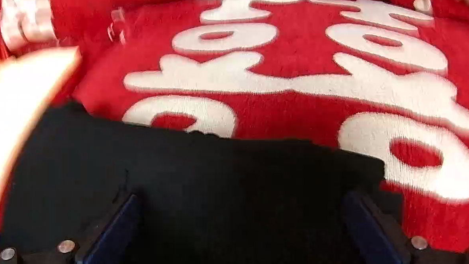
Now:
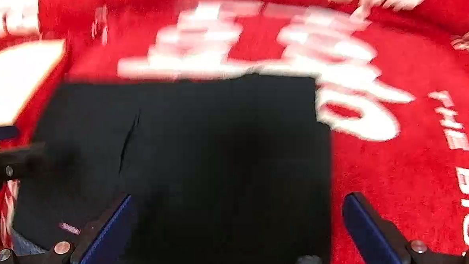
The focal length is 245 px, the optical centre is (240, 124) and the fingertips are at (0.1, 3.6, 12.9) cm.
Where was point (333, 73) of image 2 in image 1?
[400, 92]
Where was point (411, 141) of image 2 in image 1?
out of view
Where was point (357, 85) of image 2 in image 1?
[431, 111]
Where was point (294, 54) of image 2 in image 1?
[345, 65]
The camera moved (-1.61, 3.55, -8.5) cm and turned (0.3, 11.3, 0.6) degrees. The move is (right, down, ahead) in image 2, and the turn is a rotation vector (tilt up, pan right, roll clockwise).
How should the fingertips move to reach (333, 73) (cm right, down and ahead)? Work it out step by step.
Match in image 1: (400, 92)
Lens distortion: large, but it has little effect on this depth
With the camera's turn undone = (400, 92) rotated by (-0.3, -11.3, -0.6) degrees = (338, 95)
Parallax in y = 95 − 73 = 22 px
Pixels from centre = 95 − 124 = -29 px
Depth = (focal length × move down − pixels from centre × move ahead) / parallax = (245 × 3.55 − (-29) × (-8.5)) / 22 = (869.75 − 246.5) / 22 = 623.25 / 22 = 28.3 cm
Right of the camera ≈ 11.5 cm
Down from the camera ≈ -6.3 cm
From the fingertips = (right, down, depth) − fingertips = (11.5, -6.3, 28.3) − (0.1, 3.6, 12.9) = (11.4, -9.9, 15.4) cm
Between the fingers? no
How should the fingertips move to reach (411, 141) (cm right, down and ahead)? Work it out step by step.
Match in image 1: out of view, so can't triangulate
Estimated depth ≈ 21.9 cm
Right of the camera ≈ 18.6 cm
Down from the camera ≈ 1.9 cm
From the fingertips = (right, down, depth) − fingertips = (18.6, 1.9, 21.9) − (0.1, 3.6, 12.9) = (18.5, -1.7, 9.0) cm
Between the fingers? no
